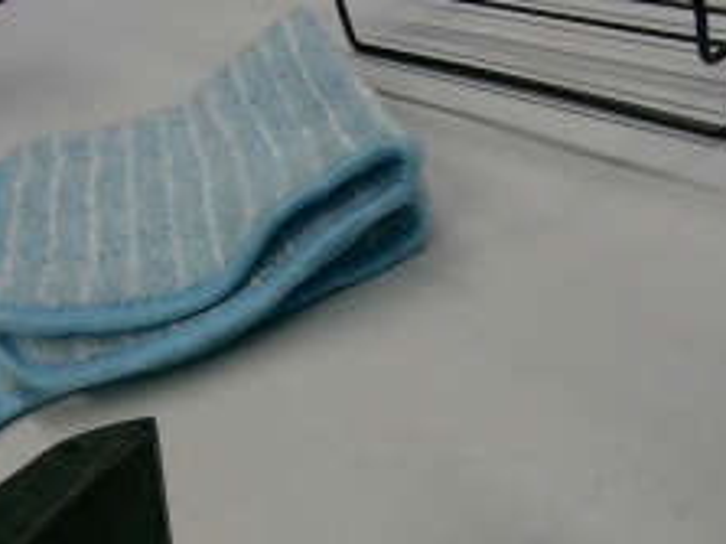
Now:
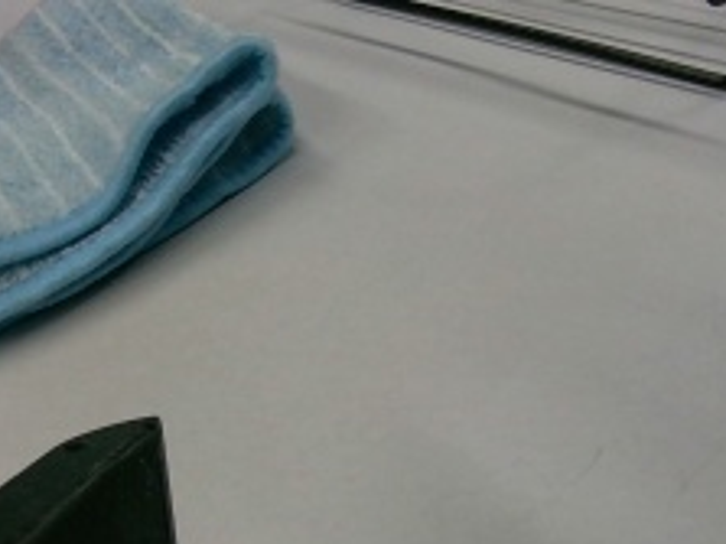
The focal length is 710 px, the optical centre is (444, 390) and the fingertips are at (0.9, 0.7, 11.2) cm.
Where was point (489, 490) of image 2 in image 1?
[497, 518]
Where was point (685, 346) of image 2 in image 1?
[685, 383]
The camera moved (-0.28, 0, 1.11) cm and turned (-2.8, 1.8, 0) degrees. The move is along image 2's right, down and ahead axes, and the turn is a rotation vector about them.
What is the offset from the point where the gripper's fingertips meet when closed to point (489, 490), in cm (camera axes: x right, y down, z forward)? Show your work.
In image 1: (497, 518)
Lens distortion: small
With the camera's turn undone = (497, 518) rotated by (2.8, -1.8, 0) degrees = (474, 482)
Shift in x = 474 − 489 = -15 px
Pixels from centre = 474 − 444 = 30 px
Depth = (focal length × move right − pixels from centre × move ahead) / shift = (710 × (-0.28) − 30 × 1.11) / (-15) = (-198.8 − 33.3) / (-15) = -232.1 / (-15) = 15.5 cm
Right of the camera = (x − centre x) × depth / focal length = (489 − 444) × 15.5 / 710 = 1.0 cm
Down from the camera = (y − centre y) × depth / focal length = (490 − 390) × 15.5 / 710 = 2.2 cm
Offset = (right, down, depth) − fingertips = (1.0, 2.2, 15.5) − (0.9, 0.7, 11.2) = (0.1, 1.5, 4.3) cm
Is that point where the fingertips would close? no
